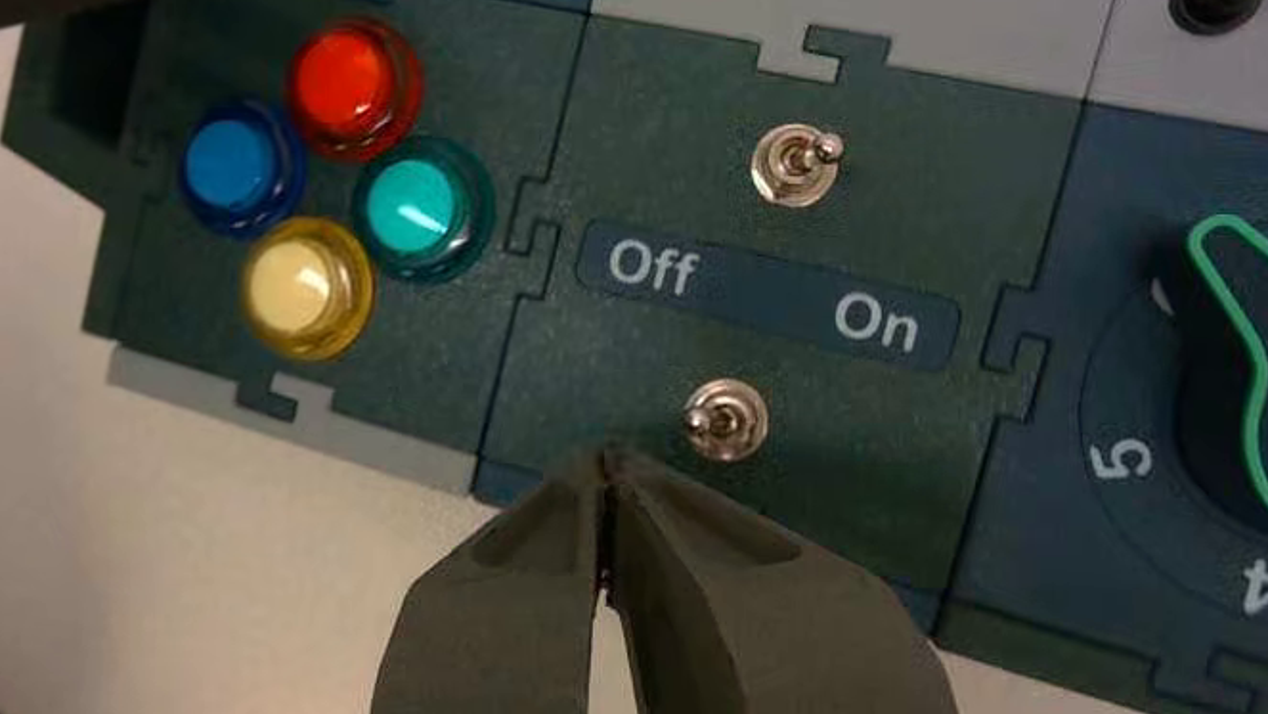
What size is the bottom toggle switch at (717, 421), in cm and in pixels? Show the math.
Physical size ~ 1.8 cm
Edges: (681, 421), (769, 421)
Apparent size = 769 - 681 = 88 px
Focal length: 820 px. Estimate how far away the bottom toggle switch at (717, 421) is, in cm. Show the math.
Distance = focal length * physical size / apparent size = 820 * 1.8 / 88 = 16.8 cm
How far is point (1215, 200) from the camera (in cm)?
14.9
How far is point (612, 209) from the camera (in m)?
0.175
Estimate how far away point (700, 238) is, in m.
0.171
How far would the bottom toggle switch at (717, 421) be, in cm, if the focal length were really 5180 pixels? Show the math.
Distance = focal length * physical size / apparent size = 5180 * 1.8 / 88 = 106.0 cm
